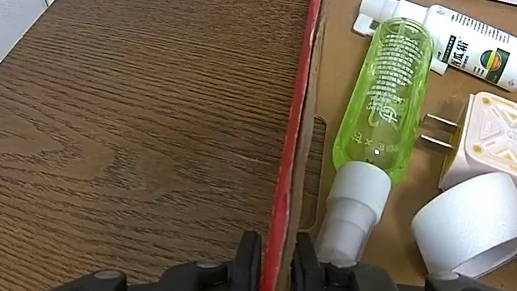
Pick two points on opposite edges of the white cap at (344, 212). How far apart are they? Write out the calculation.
Actual size ≈ 2.0 cm
Edges: (326, 206), (376, 223)
Size in pixels = √((376 − 326)² + (223 − 206)²) = 53 px
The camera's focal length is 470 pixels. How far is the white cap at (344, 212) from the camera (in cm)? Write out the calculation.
Depth = focal length × actual size ÷ size in pixels = 470 × 2.0 ÷ 53 = 17.7 cm
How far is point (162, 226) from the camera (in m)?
0.197
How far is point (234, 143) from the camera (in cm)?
22.3
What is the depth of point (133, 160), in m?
0.217
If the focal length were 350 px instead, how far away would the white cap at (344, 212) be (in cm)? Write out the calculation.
Depth = focal length × actual size ÷ size in pixels = 350 × 2.0 ÷ 53 = 13.2 cm
